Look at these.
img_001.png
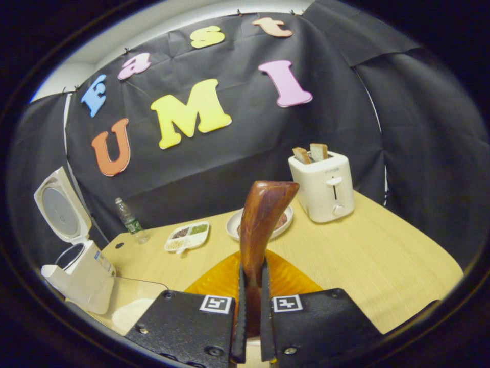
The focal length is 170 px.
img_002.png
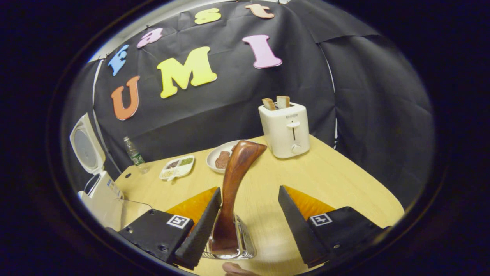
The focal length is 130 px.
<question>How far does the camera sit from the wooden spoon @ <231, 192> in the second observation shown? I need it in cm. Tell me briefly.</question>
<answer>Somewhere near 10.3 cm.</answer>
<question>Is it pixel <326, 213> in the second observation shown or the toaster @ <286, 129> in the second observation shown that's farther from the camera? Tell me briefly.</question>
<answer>The toaster @ <286, 129> in the second observation shown is the farther one.</answer>
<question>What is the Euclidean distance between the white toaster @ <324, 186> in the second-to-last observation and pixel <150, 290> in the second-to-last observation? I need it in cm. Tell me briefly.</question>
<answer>Approximately 52.0 cm.</answer>
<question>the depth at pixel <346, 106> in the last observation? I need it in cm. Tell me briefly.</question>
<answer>56.4 cm, roughly.</answer>
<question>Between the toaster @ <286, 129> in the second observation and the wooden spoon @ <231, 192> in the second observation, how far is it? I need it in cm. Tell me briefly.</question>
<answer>Around 26.7 cm.</answer>
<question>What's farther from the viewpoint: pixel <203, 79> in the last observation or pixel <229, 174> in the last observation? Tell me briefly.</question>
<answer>The more distant is pixel <203, 79> in the last observation.</answer>
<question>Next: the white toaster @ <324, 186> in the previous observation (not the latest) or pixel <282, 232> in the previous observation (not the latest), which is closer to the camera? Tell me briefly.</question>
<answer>The white toaster @ <324, 186> in the previous observation (not the latest) is closest.</answer>
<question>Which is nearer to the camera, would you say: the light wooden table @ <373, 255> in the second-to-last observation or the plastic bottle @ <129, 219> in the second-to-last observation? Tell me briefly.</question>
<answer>The light wooden table is nearer.</answer>
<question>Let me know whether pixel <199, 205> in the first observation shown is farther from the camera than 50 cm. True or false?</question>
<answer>True</answer>
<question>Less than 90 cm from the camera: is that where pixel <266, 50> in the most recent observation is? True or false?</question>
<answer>True</answer>
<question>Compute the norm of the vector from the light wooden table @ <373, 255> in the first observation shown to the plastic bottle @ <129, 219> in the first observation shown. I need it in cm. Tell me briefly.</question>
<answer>Approximately 77.8 cm.</answer>
